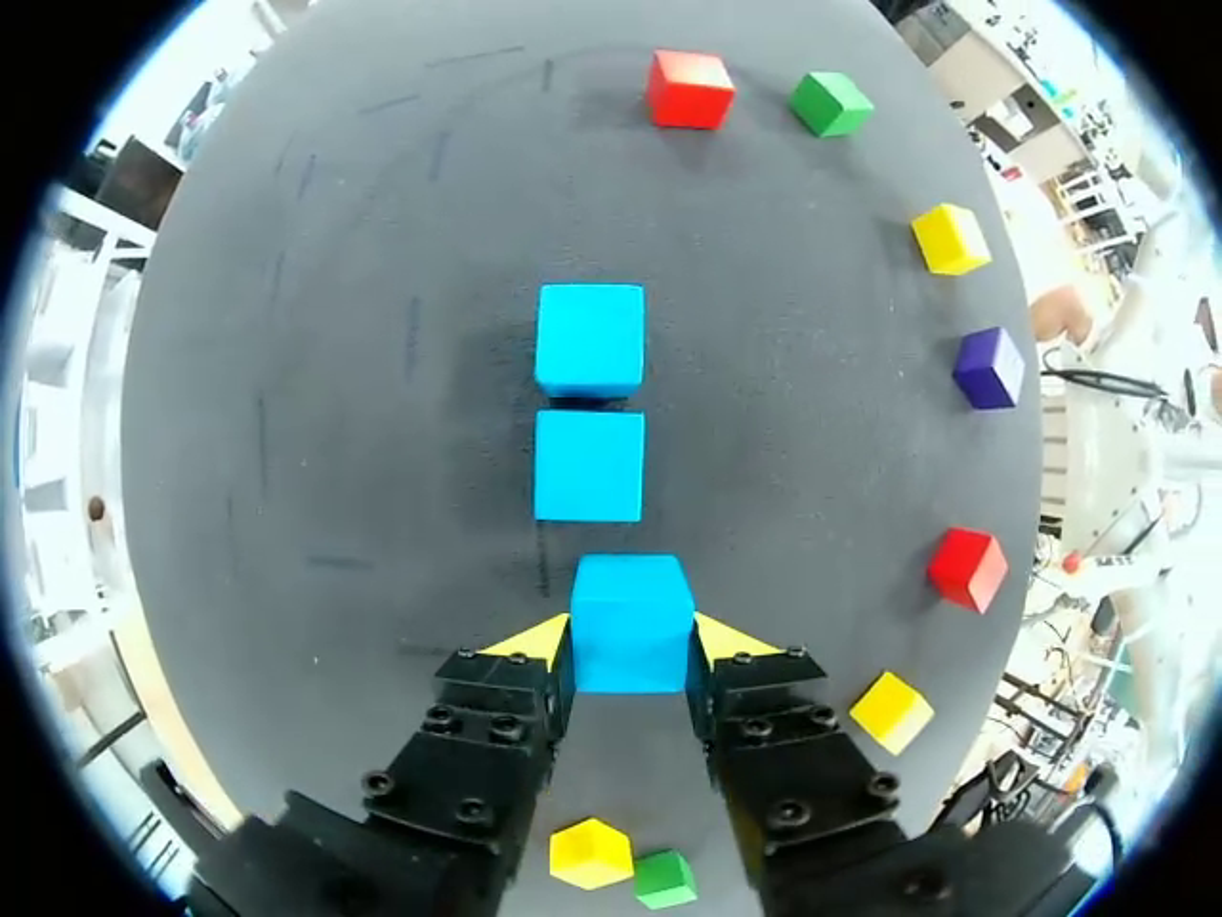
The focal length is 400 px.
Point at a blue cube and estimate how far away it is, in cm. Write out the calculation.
Pixel: (631, 623)
Edges: (571, 624), (694, 624)
Size in the image = 694 − 571 = 123 px
Physical size ≈ 3.1 cm
Distance from the camera = focal length × physical size ÷ size in the image = 400 × 3.1 ÷ 123 = 10.1 cm
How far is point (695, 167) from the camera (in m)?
0.138
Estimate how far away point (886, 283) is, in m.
0.149
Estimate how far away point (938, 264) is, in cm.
14.3
